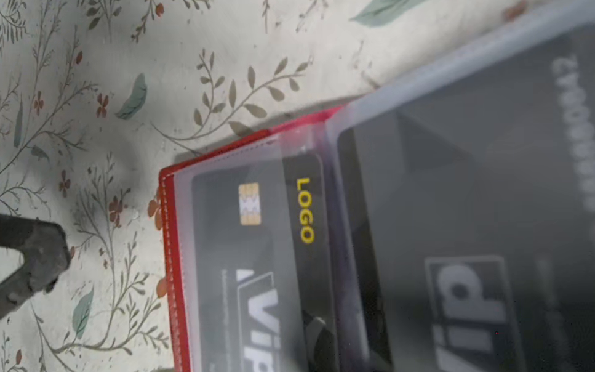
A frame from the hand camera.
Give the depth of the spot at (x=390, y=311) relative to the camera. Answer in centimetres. roughly 8.7cm
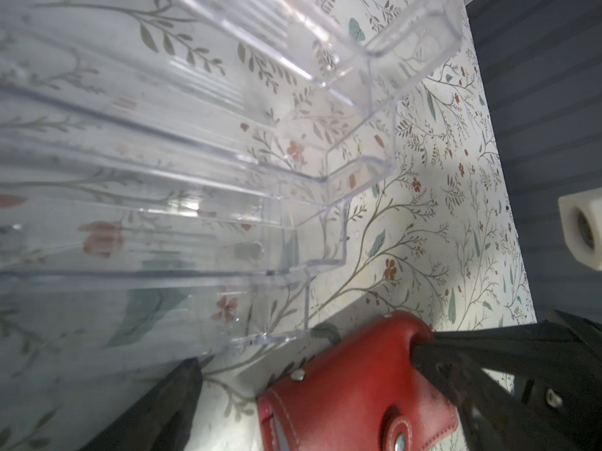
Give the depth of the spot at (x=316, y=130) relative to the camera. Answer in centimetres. roughly 16.1cm
